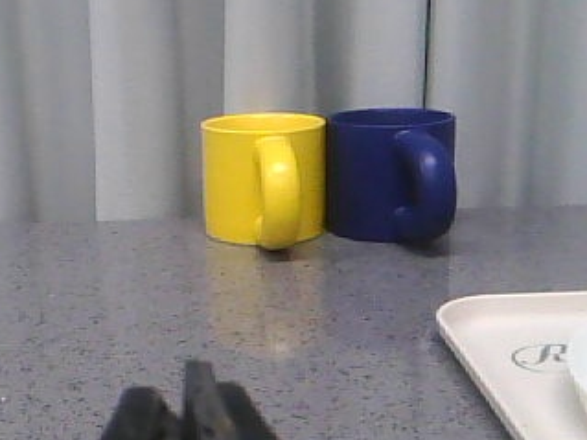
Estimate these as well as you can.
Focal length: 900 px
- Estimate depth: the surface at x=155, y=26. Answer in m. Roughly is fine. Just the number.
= 0.68
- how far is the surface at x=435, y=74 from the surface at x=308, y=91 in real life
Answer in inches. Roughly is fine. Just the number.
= 4
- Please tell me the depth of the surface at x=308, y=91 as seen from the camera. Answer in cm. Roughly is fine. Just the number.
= 71
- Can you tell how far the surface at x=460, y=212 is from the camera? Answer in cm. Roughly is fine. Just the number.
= 72
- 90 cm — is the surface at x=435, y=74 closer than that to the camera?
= yes
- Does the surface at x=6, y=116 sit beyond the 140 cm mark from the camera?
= no
